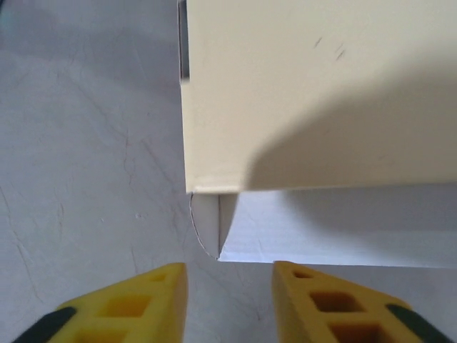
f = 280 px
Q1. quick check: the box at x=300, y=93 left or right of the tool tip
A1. I'm going with right.

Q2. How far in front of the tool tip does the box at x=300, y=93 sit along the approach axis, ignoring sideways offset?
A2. The box at x=300, y=93 is 1.8 inches ahead.

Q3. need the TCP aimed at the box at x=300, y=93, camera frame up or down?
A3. Looks like up.

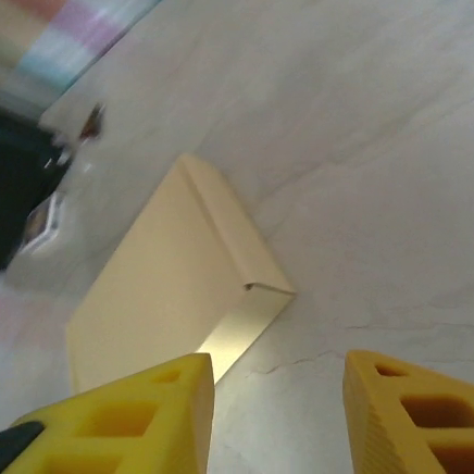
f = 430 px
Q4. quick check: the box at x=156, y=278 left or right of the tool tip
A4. I'm going with left.

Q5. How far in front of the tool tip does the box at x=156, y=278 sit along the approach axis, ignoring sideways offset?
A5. The box at x=156, y=278 is 7.3 inches ahead.

